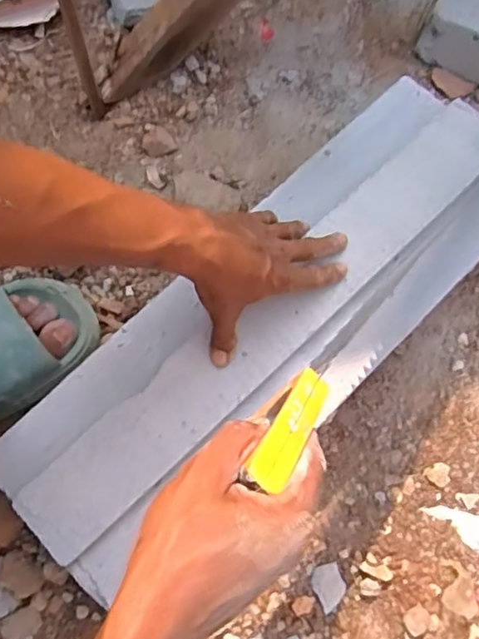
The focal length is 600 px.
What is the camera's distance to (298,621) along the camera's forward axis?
60.3 centimetres

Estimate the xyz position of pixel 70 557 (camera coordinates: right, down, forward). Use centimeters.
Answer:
(-14.2, 19.9, 50.1)

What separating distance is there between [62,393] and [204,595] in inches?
12.45

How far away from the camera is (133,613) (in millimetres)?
276

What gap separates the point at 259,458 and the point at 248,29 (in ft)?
2.115

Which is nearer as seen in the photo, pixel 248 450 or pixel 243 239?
pixel 248 450

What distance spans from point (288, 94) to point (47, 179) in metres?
0.496

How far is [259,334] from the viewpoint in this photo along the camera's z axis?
559 mm

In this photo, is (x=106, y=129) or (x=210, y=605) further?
(x=106, y=129)

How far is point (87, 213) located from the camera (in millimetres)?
354

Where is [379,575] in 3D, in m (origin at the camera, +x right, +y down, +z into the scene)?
(0.141, 0.258, 0.613)

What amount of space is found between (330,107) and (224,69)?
0.144m

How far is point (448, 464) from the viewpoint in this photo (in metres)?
0.633

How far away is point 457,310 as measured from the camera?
682 mm

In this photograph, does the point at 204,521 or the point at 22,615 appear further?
the point at 22,615

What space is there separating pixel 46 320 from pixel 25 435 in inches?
5.03

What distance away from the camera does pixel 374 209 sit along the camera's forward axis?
59.5 centimetres

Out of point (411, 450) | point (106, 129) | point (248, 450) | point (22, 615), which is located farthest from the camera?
point (106, 129)

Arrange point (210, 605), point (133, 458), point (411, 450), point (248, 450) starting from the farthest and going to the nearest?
point (411, 450), point (133, 458), point (248, 450), point (210, 605)

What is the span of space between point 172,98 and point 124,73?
0.212 ft

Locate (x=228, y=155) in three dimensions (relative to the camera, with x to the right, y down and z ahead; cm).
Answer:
(-1.4, -19.9, 72.2)

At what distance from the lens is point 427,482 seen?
633 millimetres

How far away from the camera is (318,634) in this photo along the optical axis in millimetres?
602
